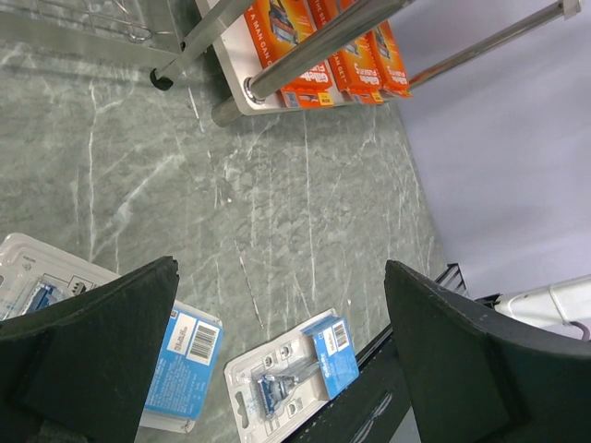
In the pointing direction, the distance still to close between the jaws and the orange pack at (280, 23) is 14.1 inches.
